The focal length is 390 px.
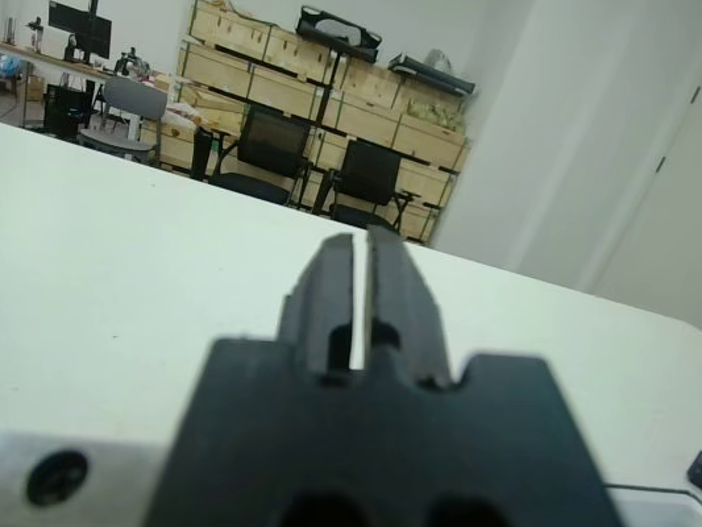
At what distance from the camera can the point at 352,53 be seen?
109.38 inches

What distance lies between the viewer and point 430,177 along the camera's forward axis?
9.518 ft

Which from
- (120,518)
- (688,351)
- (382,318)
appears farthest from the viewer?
(688,351)

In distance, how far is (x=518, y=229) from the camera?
2612mm

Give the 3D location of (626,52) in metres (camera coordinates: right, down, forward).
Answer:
(1.599, -1.230, 2.239)

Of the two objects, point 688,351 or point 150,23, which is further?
point 150,23

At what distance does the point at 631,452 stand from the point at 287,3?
3380 millimetres

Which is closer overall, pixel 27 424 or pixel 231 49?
pixel 27 424

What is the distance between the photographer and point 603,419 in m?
0.32

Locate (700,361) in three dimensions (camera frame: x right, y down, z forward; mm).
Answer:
(521, 147, 559)

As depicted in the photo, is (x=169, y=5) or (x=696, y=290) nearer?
(x=696, y=290)

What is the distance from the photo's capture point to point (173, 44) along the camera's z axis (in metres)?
3.02

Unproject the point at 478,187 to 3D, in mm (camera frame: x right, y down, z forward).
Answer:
(887, -526, 2698)

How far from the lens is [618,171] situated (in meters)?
2.38

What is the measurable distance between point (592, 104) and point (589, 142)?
0.719 feet

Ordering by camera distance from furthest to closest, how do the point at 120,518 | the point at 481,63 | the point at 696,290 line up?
the point at 481,63, the point at 696,290, the point at 120,518

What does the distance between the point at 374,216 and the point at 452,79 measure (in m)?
1.08

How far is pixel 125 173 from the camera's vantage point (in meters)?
0.56

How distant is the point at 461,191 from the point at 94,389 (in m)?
2.79

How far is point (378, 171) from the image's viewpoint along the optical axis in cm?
273.6

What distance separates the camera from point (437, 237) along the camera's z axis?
9.521 feet

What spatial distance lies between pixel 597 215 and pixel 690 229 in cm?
52.4

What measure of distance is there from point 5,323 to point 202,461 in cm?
23.9
